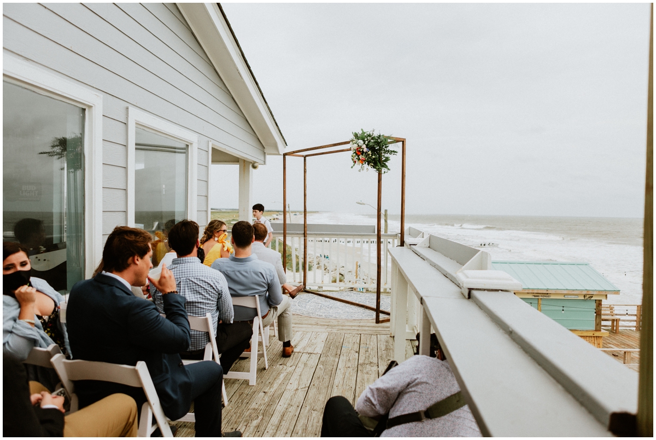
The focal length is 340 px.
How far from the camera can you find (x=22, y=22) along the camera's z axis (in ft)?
5.64

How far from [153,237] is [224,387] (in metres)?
1.42

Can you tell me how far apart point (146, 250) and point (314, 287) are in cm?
489

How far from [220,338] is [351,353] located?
1.50 m

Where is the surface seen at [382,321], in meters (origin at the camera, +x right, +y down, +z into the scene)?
(0.73, 1.36, 4.61)

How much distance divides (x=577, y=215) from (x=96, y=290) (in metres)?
73.5

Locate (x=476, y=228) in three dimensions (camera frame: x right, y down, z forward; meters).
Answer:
(15.91, 0.90, 36.62)

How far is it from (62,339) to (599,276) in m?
10.2

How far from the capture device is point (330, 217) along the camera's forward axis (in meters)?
43.8

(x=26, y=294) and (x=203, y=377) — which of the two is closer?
(x=26, y=294)

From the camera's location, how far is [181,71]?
3324 mm

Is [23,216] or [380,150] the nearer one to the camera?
[23,216]

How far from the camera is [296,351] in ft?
11.7

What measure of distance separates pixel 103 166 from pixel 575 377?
8.97 ft

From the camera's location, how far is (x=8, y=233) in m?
1.71

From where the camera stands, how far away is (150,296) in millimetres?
2518

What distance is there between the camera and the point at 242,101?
15.6 ft

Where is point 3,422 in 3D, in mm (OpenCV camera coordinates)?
(-834, 520, 880)

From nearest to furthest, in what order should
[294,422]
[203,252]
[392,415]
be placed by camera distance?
[392,415] < [294,422] < [203,252]

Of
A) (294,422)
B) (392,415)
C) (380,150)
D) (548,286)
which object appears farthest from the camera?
(548,286)

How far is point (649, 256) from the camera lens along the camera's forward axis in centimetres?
58

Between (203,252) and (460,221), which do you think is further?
(460,221)

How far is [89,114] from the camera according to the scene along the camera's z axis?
87.7 inches
